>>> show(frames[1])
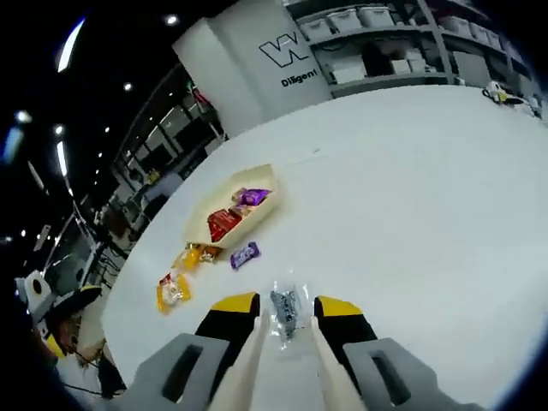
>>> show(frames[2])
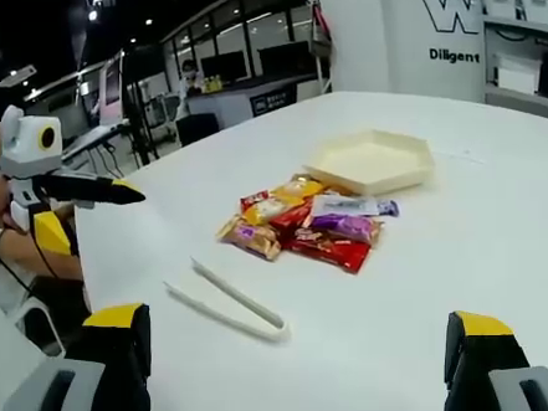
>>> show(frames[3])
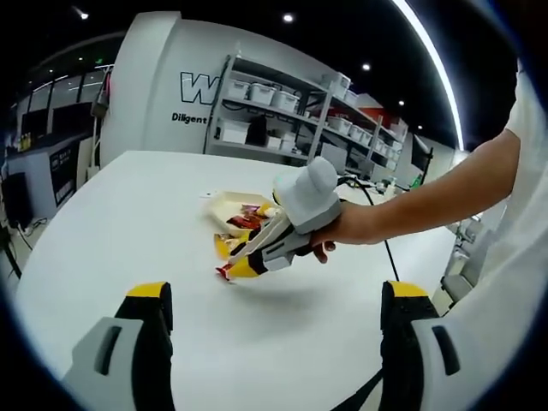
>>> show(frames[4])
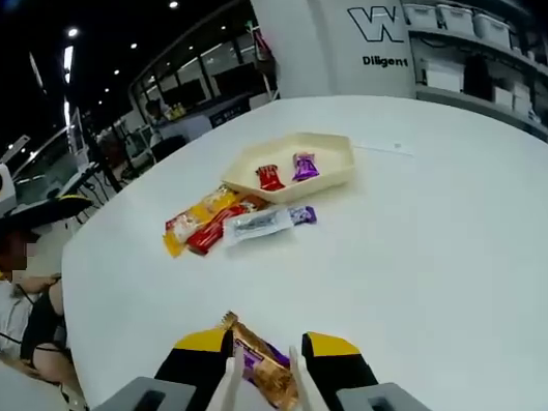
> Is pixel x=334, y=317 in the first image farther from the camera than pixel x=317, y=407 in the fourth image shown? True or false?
True
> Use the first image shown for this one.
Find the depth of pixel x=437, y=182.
17.8 cm
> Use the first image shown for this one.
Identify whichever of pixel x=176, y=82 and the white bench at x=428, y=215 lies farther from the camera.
Pixel x=176, y=82
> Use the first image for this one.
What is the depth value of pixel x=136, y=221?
321.1 cm
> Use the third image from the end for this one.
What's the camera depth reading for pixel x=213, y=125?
265.4 cm
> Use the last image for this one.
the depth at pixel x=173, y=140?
244.7 cm
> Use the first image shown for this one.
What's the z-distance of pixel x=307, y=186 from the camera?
29.8 cm
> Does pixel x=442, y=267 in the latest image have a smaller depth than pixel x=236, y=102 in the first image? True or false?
True
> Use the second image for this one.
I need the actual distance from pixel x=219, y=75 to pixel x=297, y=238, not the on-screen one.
289.1 cm
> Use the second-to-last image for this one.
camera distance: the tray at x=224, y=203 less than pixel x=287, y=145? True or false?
True
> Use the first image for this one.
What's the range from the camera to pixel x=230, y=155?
71.6 cm
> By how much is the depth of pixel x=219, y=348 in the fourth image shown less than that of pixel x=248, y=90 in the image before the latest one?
194.0 cm
